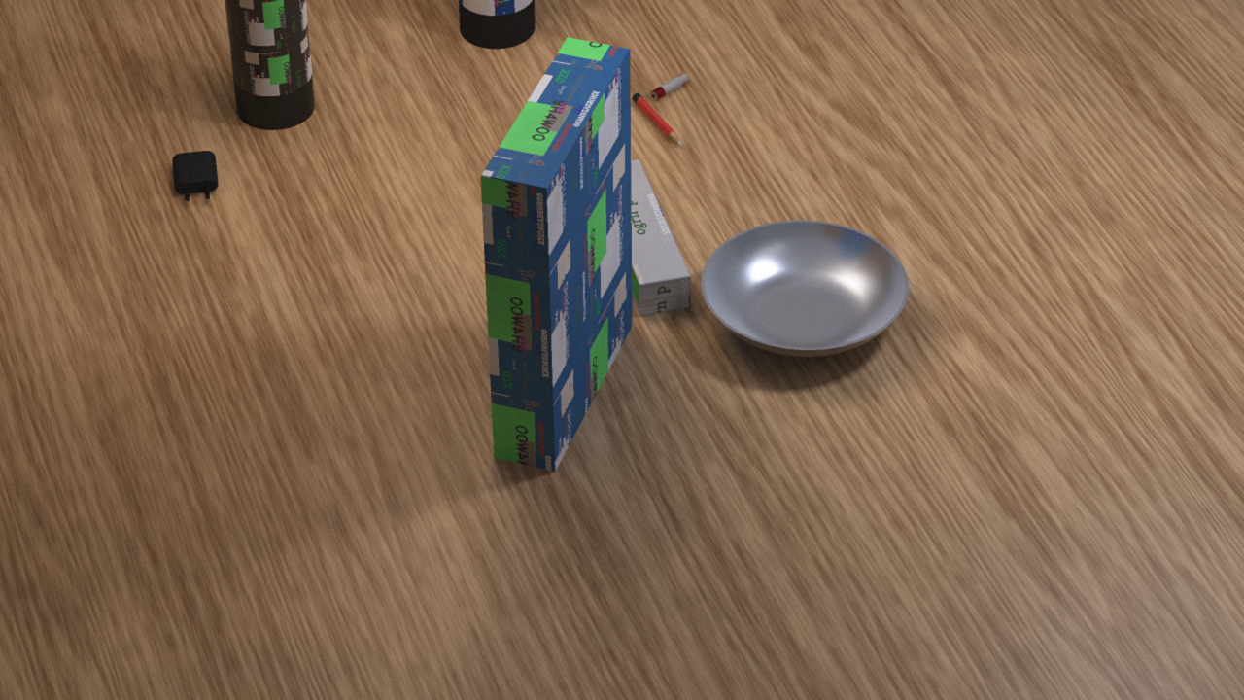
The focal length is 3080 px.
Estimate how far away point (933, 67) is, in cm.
303.4
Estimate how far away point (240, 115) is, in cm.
297.3
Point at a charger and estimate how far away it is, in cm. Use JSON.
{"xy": [194, 173], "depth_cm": 288.0}
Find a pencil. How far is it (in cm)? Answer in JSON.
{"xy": [655, 118], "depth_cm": 295.9}
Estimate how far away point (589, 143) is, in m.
2.48
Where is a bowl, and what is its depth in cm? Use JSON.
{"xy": [805, 287], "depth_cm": 276.5}
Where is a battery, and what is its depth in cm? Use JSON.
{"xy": [669, 87], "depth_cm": 299.7}
